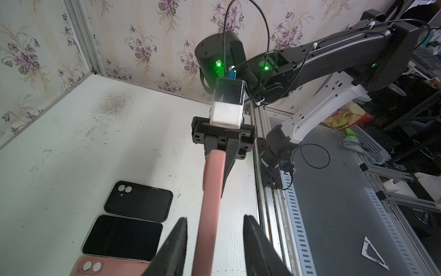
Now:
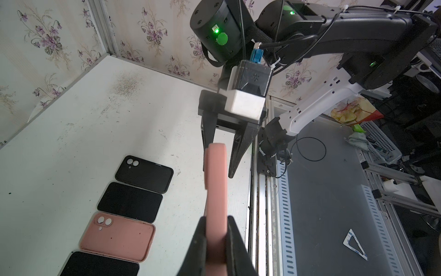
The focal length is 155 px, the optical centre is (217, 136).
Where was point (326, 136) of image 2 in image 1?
[323, 142]
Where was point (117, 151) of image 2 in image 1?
[106, 177]
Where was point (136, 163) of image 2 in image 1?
[129, 189]
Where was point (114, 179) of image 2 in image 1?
[102, 212]
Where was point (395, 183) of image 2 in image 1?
[394, 182]
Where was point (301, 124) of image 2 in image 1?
[305, 129]
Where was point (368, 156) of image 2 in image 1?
[364, 158]
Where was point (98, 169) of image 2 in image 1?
[82, 201]
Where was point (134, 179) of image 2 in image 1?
[128, 208]
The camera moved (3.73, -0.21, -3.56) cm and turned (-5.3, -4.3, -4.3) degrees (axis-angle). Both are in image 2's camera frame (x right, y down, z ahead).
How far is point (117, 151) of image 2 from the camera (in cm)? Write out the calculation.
In image 1: (106, 177)
Lens distortion: small
Corrected for the turn = (106, 177) rotated by (5.3, 4.3, 4.3) degrees = (122, 153)
Parallax in x = 122 - 117 = 5 px, too small to triangulate
Estimated depth ~ 48.2 cm
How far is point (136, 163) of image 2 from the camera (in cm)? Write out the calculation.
In image 1: (129, 189)
Lens distortion: small
Corrected for the turn = (129, 189) rotated by (5.3, 4.3, 4.3) degrees = (143, 166)
Parallax in x = 143 - 136 = 7 px, too small to triangulate
Estimated depth ~ 47.4 cm
